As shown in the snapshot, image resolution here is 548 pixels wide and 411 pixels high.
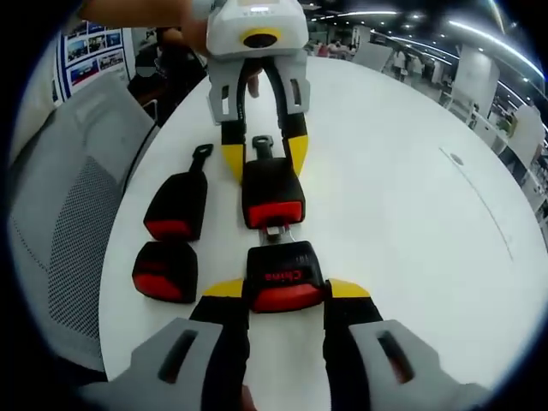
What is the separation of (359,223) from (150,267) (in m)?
0.185

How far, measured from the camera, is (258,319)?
113mm

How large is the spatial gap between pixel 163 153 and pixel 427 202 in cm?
39.9

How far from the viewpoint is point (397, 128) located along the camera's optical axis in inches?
10.99

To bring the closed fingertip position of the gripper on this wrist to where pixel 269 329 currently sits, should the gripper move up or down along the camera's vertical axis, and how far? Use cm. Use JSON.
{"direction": "down", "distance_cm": 2.7}

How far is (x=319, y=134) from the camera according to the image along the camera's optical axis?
251 millimetres

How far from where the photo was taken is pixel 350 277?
0.437ft

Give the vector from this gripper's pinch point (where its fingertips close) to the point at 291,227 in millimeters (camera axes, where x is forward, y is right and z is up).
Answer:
(36, 7, 43)

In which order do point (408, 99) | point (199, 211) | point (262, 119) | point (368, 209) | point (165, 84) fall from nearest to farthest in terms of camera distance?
point (199, 211)
point (368, 209)
point (262, 119)
point (408, 99)
point (165, 84)

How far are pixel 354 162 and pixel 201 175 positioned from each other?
0.184m

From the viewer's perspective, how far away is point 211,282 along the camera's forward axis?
13.1 centimetres

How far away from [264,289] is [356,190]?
14.5cm

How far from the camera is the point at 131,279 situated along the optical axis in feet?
0.400

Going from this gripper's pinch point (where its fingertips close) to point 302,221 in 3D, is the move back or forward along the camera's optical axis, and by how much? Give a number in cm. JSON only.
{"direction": "forward", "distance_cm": 3.0}

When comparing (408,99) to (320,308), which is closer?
(320,308)

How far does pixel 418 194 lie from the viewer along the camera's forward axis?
184mm

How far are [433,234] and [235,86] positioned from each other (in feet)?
0.841

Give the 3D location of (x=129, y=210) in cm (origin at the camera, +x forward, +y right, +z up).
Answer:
(17.6, -19.3, -0.6)

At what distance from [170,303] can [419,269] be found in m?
0.230

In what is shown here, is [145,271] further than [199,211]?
No

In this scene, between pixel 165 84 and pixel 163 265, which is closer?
pixel 163 265

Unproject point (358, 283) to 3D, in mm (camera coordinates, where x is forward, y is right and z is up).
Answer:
(129, 65, -64)

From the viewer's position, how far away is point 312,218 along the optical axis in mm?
169

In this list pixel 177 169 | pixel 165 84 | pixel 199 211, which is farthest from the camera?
pixel 165 84

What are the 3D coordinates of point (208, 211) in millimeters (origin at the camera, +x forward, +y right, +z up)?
(177, -72, -5)

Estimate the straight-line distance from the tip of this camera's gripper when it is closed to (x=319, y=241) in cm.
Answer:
5.3

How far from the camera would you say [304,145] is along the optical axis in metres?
0.168
